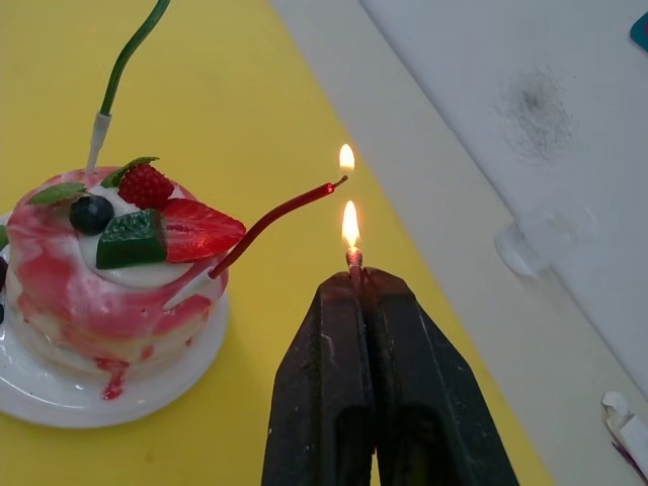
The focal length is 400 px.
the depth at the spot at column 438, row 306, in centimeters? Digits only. 34.1
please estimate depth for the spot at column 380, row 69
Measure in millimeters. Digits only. 583
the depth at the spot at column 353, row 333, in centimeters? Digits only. 6.9
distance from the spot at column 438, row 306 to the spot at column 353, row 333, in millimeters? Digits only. 289
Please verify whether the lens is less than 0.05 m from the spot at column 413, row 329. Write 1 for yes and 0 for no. 0
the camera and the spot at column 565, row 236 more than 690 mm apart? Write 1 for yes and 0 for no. 0
